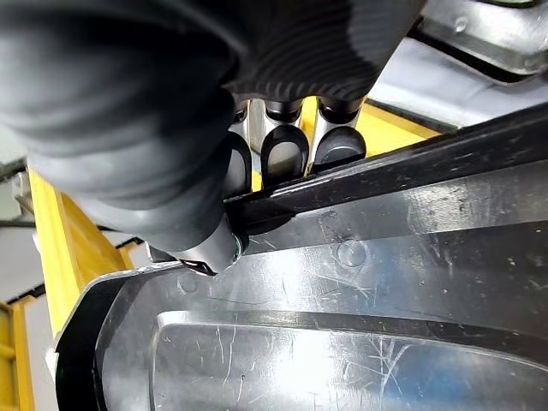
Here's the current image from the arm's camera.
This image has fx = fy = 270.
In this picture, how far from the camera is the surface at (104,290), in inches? 6.5
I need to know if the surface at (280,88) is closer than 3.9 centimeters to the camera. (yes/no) no
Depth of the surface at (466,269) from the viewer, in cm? 9.9
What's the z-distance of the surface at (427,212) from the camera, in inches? 3.9
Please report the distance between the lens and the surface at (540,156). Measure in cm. 7.9
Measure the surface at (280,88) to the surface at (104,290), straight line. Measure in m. 0.158
